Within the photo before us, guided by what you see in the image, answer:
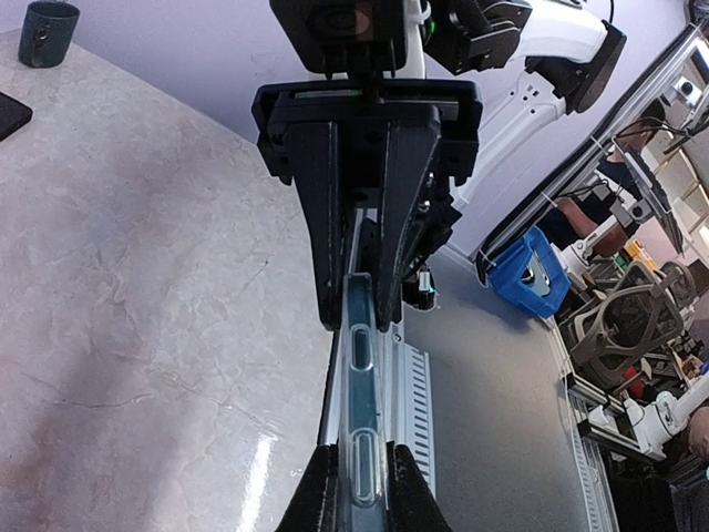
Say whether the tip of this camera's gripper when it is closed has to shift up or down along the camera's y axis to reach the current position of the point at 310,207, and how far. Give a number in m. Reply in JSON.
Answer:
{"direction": "up", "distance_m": 0.073}

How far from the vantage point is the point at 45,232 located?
0.903 feet

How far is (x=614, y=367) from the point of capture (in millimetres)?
1841

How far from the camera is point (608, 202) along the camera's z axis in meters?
0.679

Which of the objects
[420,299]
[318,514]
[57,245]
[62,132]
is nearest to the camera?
[318,514]

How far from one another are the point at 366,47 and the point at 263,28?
569 mm

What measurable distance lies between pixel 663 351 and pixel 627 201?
107.46 inches

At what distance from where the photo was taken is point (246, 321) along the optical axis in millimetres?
360

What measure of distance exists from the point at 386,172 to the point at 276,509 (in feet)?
0.832

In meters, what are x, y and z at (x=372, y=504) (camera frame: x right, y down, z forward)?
(0.003, 0.046, 0.066)

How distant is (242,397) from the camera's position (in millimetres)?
304

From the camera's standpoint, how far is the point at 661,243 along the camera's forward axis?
306.3 cm

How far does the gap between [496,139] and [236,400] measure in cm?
42.1

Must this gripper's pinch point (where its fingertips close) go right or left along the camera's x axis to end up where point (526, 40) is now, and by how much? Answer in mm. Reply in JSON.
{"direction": "right", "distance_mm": 133}

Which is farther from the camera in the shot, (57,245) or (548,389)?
(548,389)

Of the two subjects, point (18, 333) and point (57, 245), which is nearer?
point (18, 333)

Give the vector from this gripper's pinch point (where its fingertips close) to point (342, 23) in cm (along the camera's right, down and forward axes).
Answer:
(-0.5, -11.9, 0.2)

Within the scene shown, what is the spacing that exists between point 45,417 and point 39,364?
4.1 centimetres

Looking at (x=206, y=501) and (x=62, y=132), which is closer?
(x=206, y=501)

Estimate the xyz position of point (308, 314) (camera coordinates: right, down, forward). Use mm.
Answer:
(-51, 51, 419)

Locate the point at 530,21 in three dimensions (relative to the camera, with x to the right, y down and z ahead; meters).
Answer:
(0.132, -0.185, 0.235)

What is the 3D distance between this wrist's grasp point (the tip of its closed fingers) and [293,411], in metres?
0.248

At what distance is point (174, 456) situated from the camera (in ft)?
0.774

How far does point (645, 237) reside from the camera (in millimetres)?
3183

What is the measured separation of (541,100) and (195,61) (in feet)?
1.839

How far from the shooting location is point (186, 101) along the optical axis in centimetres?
63.0

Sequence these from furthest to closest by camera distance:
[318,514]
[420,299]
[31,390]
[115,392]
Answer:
1. [420,299]
2. [115,392]
3. [31,390]
4. [318,514]
